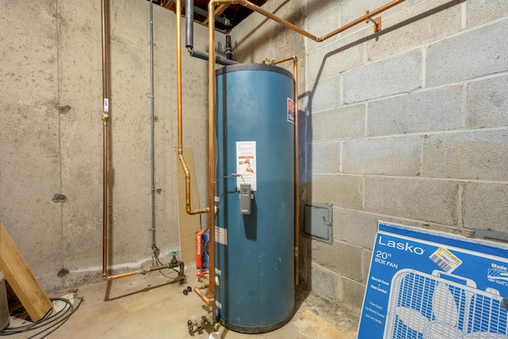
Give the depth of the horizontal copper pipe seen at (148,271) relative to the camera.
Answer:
About 182 centimetres from the camera.
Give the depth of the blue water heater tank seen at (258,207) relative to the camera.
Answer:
About 137 centimetres from the camera.
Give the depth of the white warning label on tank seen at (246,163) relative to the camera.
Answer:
About 136 centimetres from the camera.
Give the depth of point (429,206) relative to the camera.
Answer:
About 126 centimetres from the camera.
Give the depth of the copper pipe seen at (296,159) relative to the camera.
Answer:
About 161 centimetres from the camera.
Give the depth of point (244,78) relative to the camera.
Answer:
About 135 centimetres from the camera.
